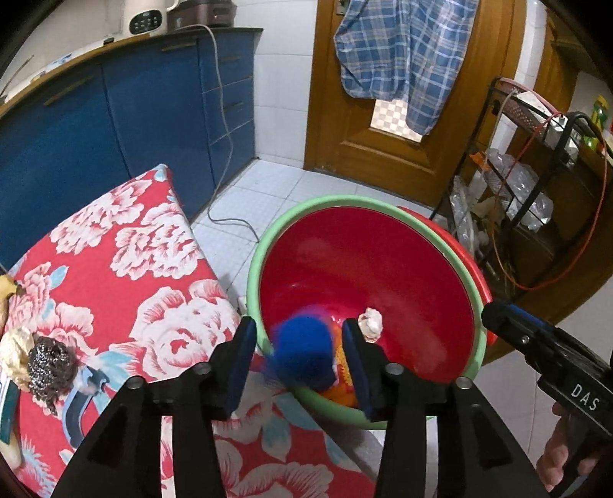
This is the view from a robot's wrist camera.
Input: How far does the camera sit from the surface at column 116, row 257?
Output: Somewhere near 7.2 inches.
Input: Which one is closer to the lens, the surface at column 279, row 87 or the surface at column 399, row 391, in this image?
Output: Should be the surface at column 399, row 391.
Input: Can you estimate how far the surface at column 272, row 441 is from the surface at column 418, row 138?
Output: approx 46.4 inches
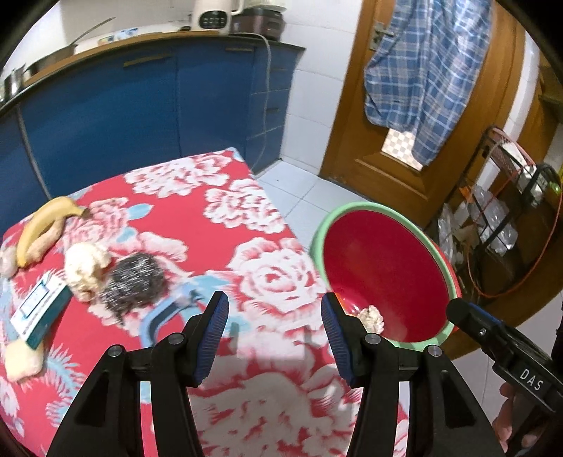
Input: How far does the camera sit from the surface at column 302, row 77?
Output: Somewhere near 37.8 inches.
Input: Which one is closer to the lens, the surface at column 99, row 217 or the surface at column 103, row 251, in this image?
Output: Should be the surface at column 103, row 251.
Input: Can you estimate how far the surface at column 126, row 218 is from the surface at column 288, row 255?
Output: approx 8.5 inches
